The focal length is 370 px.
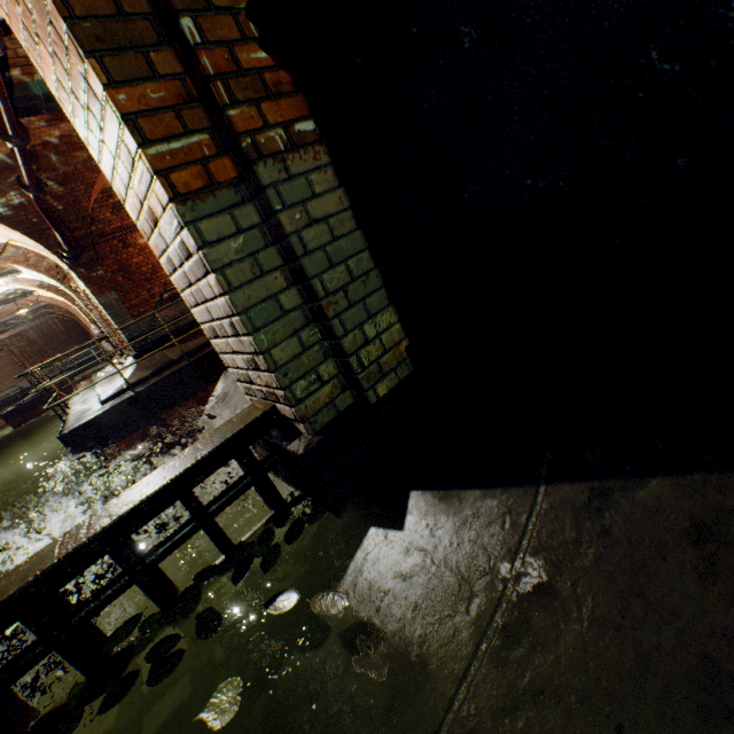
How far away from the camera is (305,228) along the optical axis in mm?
1497

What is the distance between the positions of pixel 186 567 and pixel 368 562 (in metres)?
1.20

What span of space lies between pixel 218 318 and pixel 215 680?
1.53 metres

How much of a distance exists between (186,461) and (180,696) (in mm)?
934

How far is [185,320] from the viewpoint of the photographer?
10445 millimetres

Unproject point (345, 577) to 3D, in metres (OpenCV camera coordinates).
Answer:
(-0.08, 0.84, 1.46)

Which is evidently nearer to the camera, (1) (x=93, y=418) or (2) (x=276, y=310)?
(2) (x=276, y=310)

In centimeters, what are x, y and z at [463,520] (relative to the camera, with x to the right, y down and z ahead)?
(35, 56, 133)

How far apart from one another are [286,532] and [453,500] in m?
0.81

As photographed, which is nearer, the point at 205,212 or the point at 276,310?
the point at 205,212

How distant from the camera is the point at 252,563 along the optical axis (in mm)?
1796

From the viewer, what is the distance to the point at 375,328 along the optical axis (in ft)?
5.68

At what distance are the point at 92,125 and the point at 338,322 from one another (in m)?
1.28

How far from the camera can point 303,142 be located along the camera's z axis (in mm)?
1479

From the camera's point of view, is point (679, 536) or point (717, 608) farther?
point (679, 536)

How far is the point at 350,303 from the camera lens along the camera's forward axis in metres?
1.64

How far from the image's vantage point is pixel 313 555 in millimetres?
1643

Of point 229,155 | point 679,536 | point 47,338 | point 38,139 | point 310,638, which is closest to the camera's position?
point 679,536

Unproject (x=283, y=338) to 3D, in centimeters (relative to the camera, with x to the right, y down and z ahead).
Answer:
(-37, -12, 162)

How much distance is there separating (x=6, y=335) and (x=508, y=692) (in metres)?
36.1

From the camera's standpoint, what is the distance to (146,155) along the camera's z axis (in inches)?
50.8

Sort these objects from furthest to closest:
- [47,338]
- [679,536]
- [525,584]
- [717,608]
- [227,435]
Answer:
1. [47,338]
2. [227,435]
3. [525,584]
4. [679,536]
5. [717,608]

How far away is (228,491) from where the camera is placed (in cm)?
180
